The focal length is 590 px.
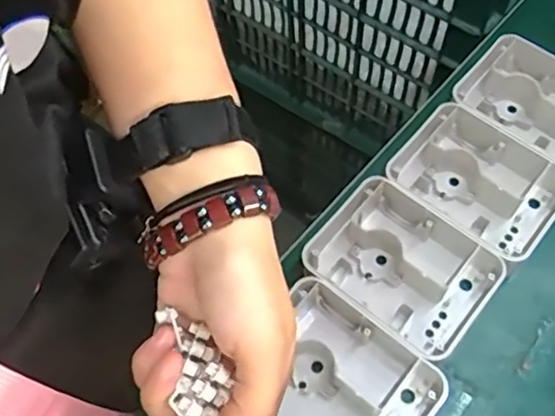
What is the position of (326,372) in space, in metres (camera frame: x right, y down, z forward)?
(0.036, 0.120, 0.431)

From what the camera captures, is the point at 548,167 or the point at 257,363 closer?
the point at 257,363

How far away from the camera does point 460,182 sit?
0.492 metres

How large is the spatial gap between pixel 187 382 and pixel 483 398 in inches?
9.95

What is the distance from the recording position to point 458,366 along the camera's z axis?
431 mm

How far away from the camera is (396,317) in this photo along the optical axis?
44.3 centimetres

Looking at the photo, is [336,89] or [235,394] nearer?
[235,394]

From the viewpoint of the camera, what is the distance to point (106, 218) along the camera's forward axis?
271 millimetres

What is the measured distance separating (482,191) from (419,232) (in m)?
0.063

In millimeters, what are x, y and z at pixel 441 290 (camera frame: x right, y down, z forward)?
(125, 63, 447)

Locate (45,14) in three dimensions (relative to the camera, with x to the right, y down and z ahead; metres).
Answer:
(-0.094, -0.079, 0.247)

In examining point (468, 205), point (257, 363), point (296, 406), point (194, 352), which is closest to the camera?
point (257, 363)

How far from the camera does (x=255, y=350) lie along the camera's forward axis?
0.769ft

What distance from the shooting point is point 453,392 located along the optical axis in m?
0.422

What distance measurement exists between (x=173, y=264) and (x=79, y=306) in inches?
3.62

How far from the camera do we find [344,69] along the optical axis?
81.4 centimetres

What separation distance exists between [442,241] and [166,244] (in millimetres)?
272

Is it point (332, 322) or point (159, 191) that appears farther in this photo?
point (332, 322)

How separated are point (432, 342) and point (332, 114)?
530 mm

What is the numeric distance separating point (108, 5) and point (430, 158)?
303 millimetres

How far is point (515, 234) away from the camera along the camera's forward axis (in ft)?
1.542

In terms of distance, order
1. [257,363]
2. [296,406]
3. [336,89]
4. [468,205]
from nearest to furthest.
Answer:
[257,363] < [296,406] < [468,205] < [336,89]

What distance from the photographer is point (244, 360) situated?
9.33 inches
